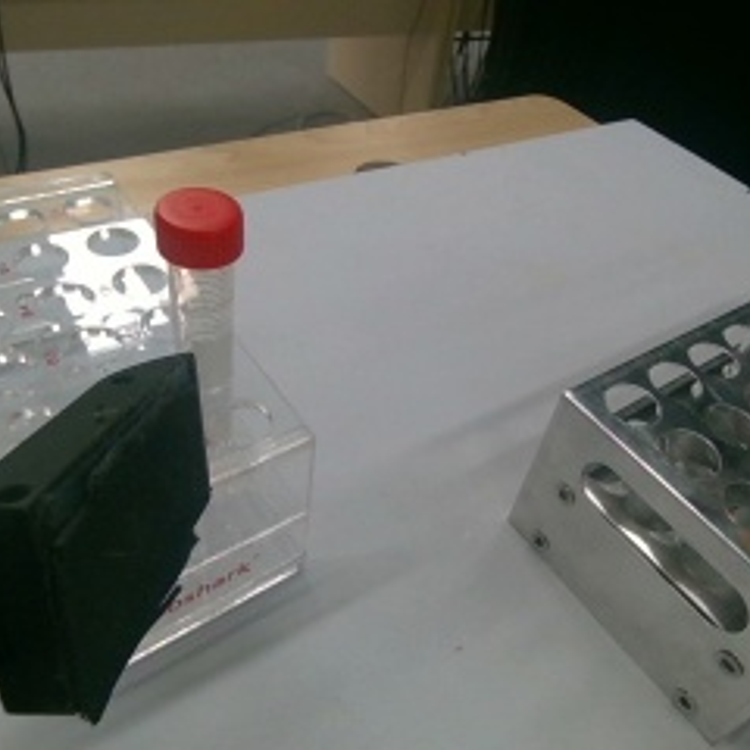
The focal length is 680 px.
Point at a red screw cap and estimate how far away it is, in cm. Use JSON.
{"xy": [201, 214], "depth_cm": 16.2}
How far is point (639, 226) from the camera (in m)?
0.457
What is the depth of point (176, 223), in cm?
15.8
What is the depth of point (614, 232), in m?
0.445
